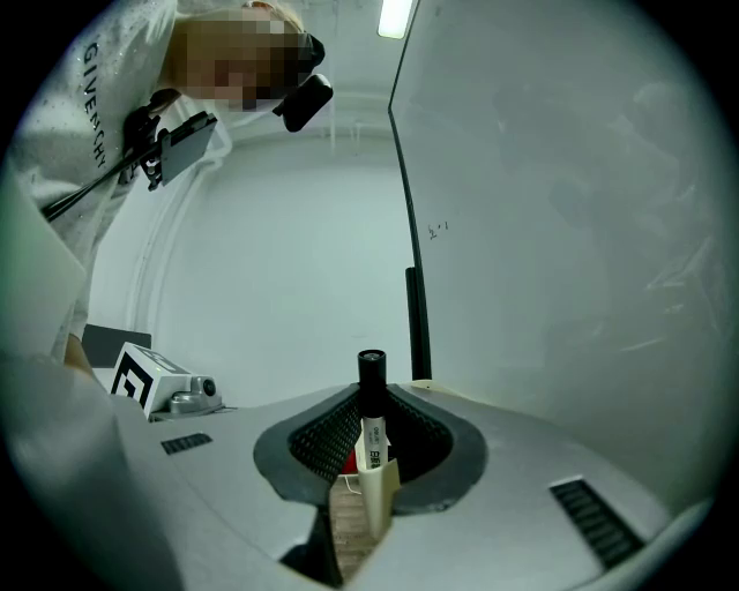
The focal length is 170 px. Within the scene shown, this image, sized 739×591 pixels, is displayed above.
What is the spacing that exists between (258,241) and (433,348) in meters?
1.77

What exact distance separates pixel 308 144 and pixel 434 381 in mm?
2798

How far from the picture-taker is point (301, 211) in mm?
1561

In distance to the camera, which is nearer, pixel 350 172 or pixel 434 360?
pixel 434 360

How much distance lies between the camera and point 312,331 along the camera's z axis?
1323 mm

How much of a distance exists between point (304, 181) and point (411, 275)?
2.00m

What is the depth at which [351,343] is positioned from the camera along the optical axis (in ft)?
4.38

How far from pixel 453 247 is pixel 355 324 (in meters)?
1.25

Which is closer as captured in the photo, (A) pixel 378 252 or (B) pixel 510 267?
(B) pixel 510 267

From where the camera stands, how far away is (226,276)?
4.391ft

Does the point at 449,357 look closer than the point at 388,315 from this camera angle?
Yes

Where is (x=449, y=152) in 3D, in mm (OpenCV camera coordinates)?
(97, -172, 167)

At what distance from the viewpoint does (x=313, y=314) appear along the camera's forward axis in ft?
4.44

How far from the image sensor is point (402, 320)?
141.5cm

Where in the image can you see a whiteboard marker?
(370,428)

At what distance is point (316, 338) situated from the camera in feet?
4.31

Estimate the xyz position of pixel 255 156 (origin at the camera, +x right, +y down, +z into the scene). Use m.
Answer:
(-1.522, -1.835, 1.708)

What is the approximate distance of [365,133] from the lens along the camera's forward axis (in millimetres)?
1901
